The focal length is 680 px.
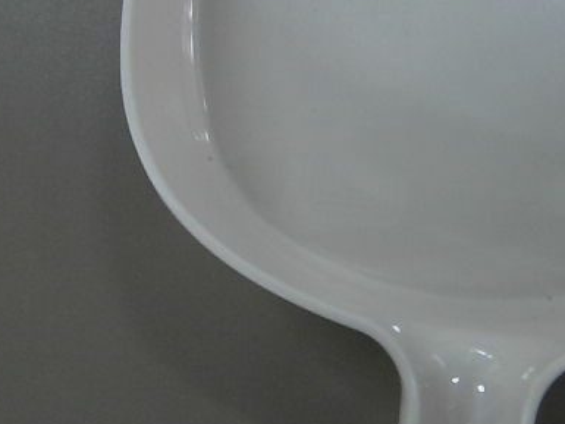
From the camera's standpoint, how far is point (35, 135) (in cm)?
25.6

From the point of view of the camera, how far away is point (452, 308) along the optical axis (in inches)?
8.59

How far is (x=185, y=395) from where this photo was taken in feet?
0.78

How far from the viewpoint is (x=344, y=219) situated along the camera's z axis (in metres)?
0.23

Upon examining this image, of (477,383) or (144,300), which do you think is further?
(144,300)

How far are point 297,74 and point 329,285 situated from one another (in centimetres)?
7.8

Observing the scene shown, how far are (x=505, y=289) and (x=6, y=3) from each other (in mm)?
214

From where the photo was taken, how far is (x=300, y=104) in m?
0.24

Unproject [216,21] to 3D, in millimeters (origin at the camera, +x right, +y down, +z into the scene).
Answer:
(-25, -71, 251)

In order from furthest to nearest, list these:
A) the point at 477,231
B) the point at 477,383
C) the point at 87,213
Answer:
the point at 87,213 → the point at 477,231 → the point at 477,383

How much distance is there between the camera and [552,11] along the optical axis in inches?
9.26

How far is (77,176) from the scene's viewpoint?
0.25m

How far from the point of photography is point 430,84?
0.24 m

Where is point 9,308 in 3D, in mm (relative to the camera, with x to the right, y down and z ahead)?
(-97, 34, 249)

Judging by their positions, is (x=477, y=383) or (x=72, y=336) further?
(x=72, y=336)

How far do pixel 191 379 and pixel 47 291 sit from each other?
6.1 centimetres

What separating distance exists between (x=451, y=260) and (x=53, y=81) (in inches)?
6.29

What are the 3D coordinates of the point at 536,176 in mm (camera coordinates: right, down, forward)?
(86, -12, 229)

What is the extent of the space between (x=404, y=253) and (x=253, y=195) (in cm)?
5.6

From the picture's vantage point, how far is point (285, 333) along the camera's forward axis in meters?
0.23

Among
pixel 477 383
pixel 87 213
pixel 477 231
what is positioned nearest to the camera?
pixel 477 383

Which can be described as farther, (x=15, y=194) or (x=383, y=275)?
(x=15, y=194)

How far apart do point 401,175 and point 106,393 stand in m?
0.13
